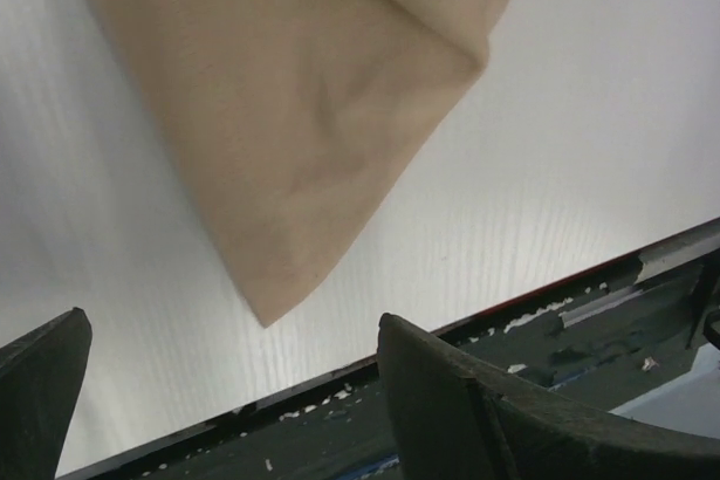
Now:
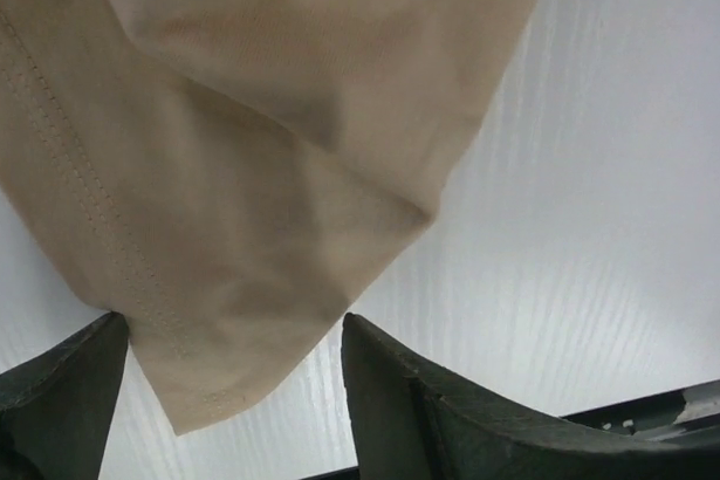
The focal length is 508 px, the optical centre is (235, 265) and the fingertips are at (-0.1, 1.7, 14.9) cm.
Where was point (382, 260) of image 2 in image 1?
[433, 118]
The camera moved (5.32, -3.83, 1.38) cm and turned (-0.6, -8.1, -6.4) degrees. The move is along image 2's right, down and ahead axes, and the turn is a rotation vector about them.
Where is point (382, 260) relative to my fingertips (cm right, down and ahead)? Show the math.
Match in image 1: (433, 118)
Lens distortion: small
With the camera's turn undone = (433, 118) rotated by (0.6, 8.1, 6.4) degrees = (539, 130)
Disparity in x = 539 - 382 = 157 px
Pixels from centre = 539 - 235 = 304 px
Depth = (focal length × move right - pixels from centre × move ahead) / disparity = (508 × 5.32 - 304 × 1.38) / 157 = (2702.56 - 419.52) / 157 = 2283.04 / 157 = 14.5 cm
Right of the camera = (x - centre x) × depth / focal length = (382 - 235) × 14.5 / 508 = 4.2 cm
Down from the camera = (y - centre y) × depth / focal length = (260 - 265) × 14.5 / 508 = -0.1 cm
Offset = (right, down, depth) - fingertips = (4.2, -0.1, 14.5) - (-0.1, 1.7, 14.9) = (4.3, -1.8, -0.4) cm
Would the fingertips close on that exact spot? maybe
